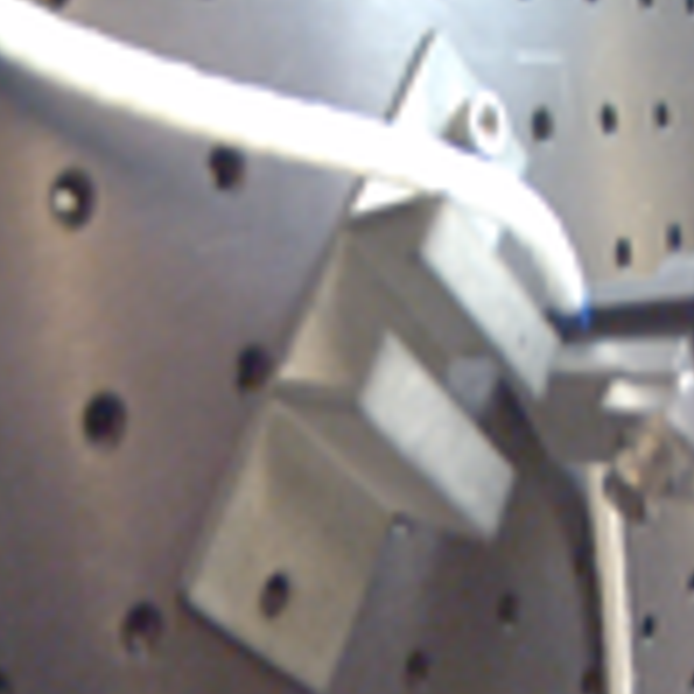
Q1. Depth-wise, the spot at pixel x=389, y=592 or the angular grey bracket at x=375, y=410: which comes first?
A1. That's the angular grey bracket at x=375, y=410.

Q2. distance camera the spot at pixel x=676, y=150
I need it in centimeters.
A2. Approximately 17 cm.

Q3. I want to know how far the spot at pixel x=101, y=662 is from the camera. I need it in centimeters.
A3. Roughly 10 cm.

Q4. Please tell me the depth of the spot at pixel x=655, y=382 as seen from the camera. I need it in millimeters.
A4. Around 103 mm.

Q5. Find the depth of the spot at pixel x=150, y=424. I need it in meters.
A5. 0.10 m from the camera.

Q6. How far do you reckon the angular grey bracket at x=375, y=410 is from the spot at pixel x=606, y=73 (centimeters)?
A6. About 10 cm.

